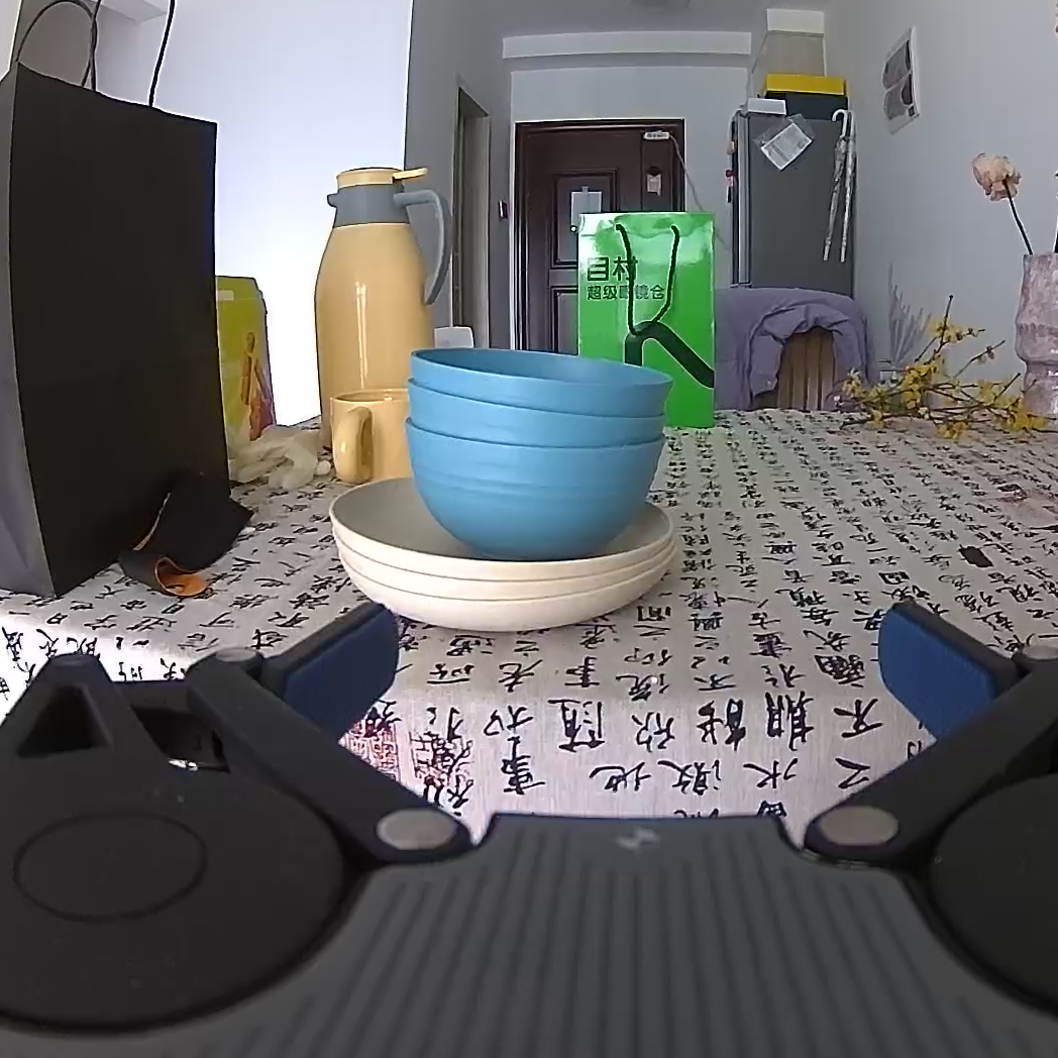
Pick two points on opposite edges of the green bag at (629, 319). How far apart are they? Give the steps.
Physical span ≈ 16.8 cm
Endpoints: (578, 319), (713, 319)
Span in the image = 713 - 578 = 135 px
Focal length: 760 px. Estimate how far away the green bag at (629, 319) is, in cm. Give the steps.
Depth = focal length * physical span / span in the image = 760 * 16.8 / 135 = 94.6 cm
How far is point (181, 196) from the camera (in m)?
0.498
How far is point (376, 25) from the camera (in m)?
2.834
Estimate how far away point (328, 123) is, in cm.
290.8
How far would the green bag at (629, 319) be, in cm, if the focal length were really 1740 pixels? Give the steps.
Depth = focal length * physical span / span in the image = 1740 * 16.8 / 135 = 216.5 cm
